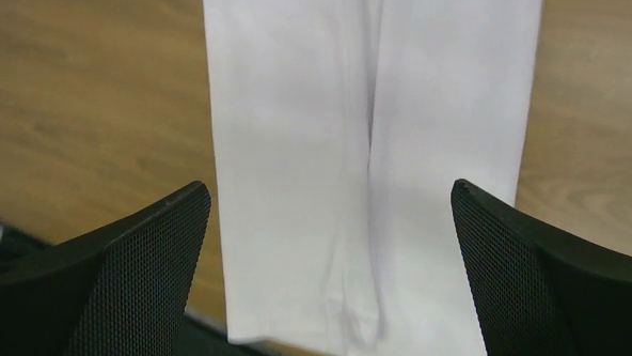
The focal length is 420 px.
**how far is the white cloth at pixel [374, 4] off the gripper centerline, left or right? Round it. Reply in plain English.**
For the white cloth at pixel [374, 4]: 3 cm to the right.

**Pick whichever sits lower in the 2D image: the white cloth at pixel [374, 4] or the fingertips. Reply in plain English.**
In the 2D image, the fingertips appear lower than the white cloth at pixel [374, 4].

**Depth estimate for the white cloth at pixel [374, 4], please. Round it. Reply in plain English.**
Roughly 27 cm from the viewpoint.

